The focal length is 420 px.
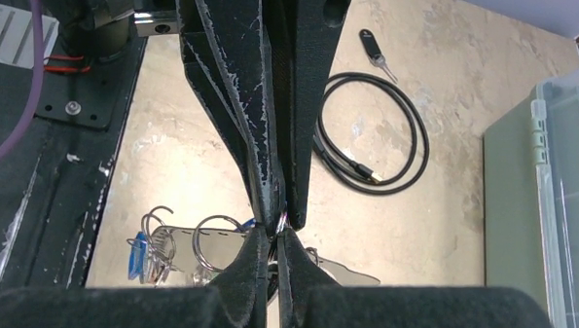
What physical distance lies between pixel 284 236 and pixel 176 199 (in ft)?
1.011

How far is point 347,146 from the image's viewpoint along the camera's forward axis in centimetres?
50.2

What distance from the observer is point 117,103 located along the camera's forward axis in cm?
41.9

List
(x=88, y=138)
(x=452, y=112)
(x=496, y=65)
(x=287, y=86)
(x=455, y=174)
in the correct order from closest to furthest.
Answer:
(x=287, y=86)
(x=88, y=138)
(x=455, y=174)
(x=452, y=112)
(x=496, y=65)

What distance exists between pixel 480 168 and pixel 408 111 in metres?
0.124

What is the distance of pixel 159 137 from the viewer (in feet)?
1.401

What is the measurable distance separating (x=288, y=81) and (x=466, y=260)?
451mm

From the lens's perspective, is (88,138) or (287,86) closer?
(287,86)

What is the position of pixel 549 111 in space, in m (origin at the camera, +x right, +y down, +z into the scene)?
(0.290, -0.059, 0.473)

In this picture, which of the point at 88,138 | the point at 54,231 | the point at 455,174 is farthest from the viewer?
the point at 455,174

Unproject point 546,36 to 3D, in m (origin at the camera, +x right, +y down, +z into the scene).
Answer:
(0.448, -0.223, 0.732)

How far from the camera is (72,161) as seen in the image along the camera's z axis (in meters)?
0.386

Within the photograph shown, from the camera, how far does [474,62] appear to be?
0.637m

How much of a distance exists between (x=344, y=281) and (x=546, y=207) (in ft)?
0.695

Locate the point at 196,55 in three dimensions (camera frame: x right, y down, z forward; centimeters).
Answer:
(-3.5, -4.0, 15.4)

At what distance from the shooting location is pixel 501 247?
0.484 meters

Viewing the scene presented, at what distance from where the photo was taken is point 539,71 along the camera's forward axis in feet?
2.257

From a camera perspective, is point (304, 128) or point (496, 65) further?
point (496, 65)

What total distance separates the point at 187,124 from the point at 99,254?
153 millimetres

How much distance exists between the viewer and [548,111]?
1.551ft

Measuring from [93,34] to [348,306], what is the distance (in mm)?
413

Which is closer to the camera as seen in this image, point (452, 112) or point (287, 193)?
point (287, 193)

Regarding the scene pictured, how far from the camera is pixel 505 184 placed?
505 millimetres
